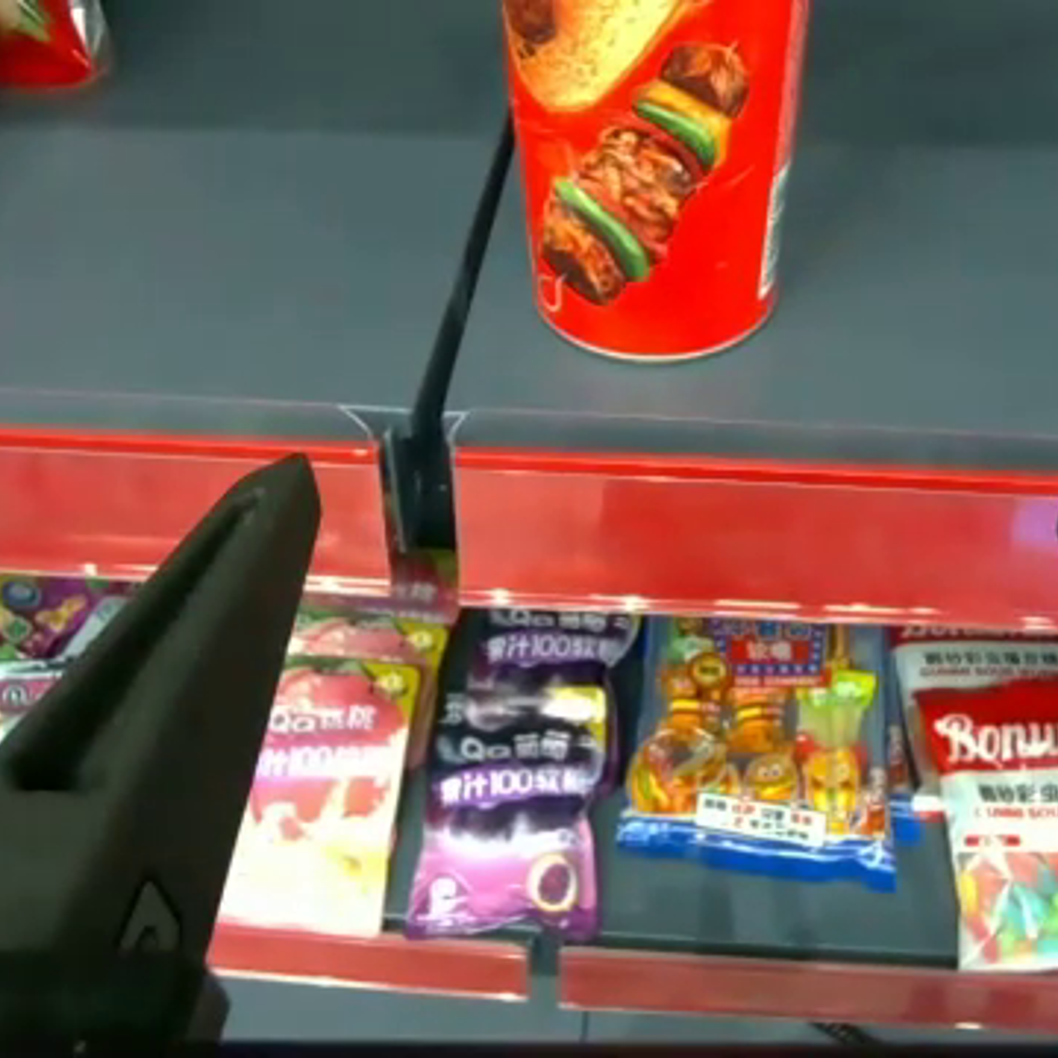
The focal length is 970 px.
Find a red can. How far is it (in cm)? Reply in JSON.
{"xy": [656, 83], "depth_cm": 18.8}
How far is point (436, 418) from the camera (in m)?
0.241
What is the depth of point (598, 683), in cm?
62.1
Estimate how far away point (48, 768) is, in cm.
8.0
